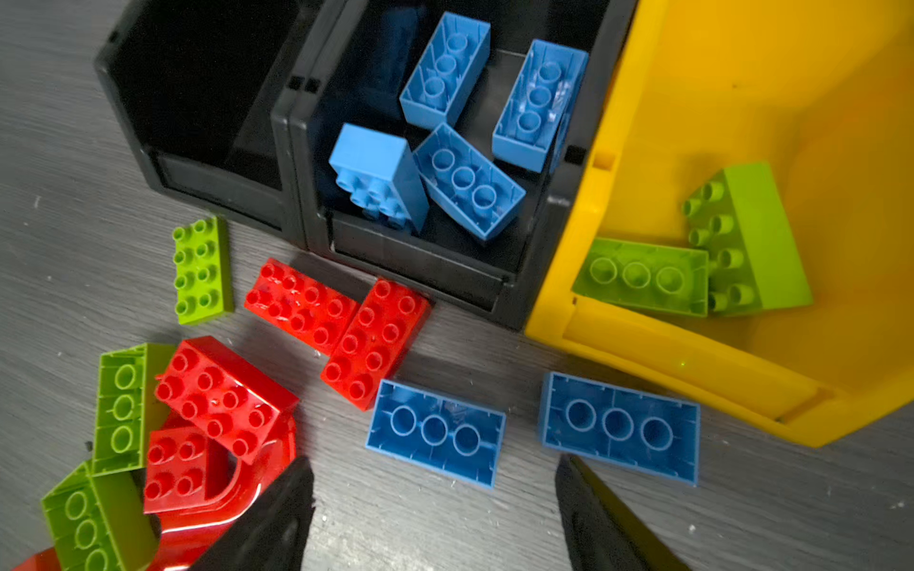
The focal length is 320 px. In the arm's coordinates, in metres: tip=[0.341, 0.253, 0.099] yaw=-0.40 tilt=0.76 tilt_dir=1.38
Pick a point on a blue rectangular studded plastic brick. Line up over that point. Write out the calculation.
Blue rectangular studded plastic brick: pixel (433, 431)
Spot straight below the gripper: (462, 434)
Offset right in the picture: about -0.014 m
Offset up in the picture: about 0.000 m
Picture right, in the arm's axes = (cos(yaw), sin(yaw)) = (cos(-0.40), sin(-0.40)) = (0.921, -0.389)
Picture up, in the arm's axes = (-sin(yaw), cos(yaw)) = (0.389, 0.921)
Move = offset right * picture right + offset up * picture up = -0.014 * (0.921, -0.389) + 0.000 * (0.389, 0.921) = (-0.013, 0.005) m
New position = tip + move = (0.341, 0.253) + (-0.013, 0.005) = (0.328, 0.258) m
Length of the move = sqrt((-0.013)^2 + 0.005^2) = 0.014 m
Lined up already (within 0.02 m)? 0.014 < 0.02, so yes
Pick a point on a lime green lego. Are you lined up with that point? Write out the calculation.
Lime green lego: pixel (734, 211)
Spot straight below the gripper: (462, 434)
Offset right in the picture: about 0.129 m
Offset up in the picture: about 0.094 m
Picture right, in the arm's axes = (cos(yaw), sin(yaw)) = (cos(-0.40), sin(-0.40)) = (0.921, -0.389)
Picture up, in the arm's axes = (-sin(yaw), cos(yaw)) = (0.389, 0.921)
Move = offset right * picture right + offset up * picture up = 0.129 * (0.921, -0.389) + 0.094 * (0.389, 0.921) = (0.155, 0.036) m
New position = tip + move = (0.341, 0.253) + (0.155, 0.036) = (0.496, 0.289) m
Length of the move = sqrt(0.155^2 + 0.036^2) = 0.159 m
Lined up (within 0.02 m)? 0.159 >= 0.02, so no
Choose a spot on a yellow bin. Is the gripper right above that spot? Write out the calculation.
Yellow bin: pixel (782, 82)
Spot straight below the gripper: (462, 434)
Offset right in the picture: about 0.177 m
Offset up in the picture: about 0.168 m
Picture right, in the arm's axes = (cos(yaw), sin(yaw)) = (cos(-0.40), sin(-0.40)) = (0.921, -0.389)
Picture up, in the arm's axes = (-sin(yaw), cos(yaw)) = (0.389, 0.921)
Move = offset right * picture right + offset up * picture up = 0.177 * (0.921, -0.389) + 0.168 * (0.389, 0.921) = (0.228, 0.086) m
New position = tip + move = (0.341, 0.253) + (0.228, 0.086) = (0.569, 0.339) m
Length of the move = sqrt(0.228^2 + 0.086^2) = 0.244 m
Lined up (within 0.02 m)? 0.244 >= 0.02, so no
